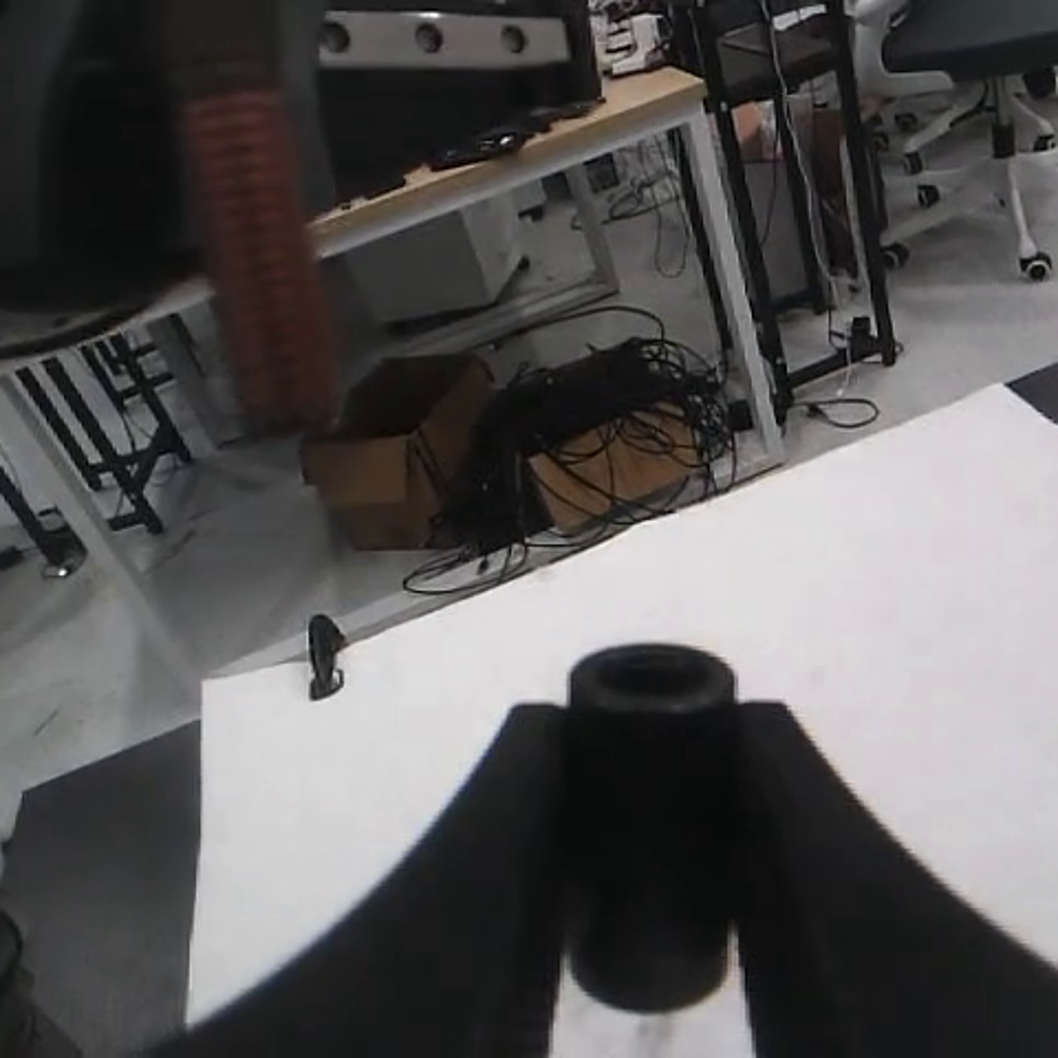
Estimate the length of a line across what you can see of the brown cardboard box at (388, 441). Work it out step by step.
Actual span ~ 42.1 cm
Edges: (346, 536), (427, 357)
Span in pixels = sqrt((427 - 346)**2 + (536 - 357)**2) = 196 px
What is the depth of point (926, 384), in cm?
219.3
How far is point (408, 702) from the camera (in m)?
0.69
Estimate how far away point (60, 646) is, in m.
2.30
